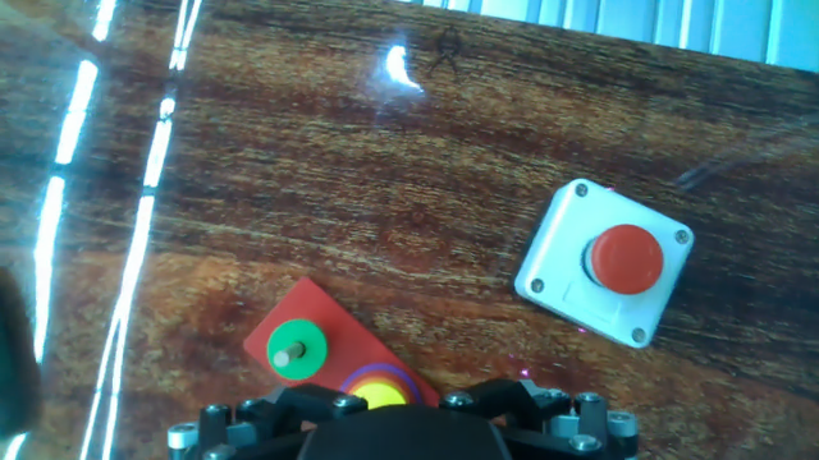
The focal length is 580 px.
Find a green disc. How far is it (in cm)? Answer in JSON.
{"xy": [297, 331], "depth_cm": 32.7}
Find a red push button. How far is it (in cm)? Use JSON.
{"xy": [627, 251], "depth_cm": 27.7}
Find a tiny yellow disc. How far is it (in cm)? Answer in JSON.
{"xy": [376, 394], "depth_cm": 32.4}
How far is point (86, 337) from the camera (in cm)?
37.0
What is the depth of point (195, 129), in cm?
38.2
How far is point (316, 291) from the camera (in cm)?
36.1
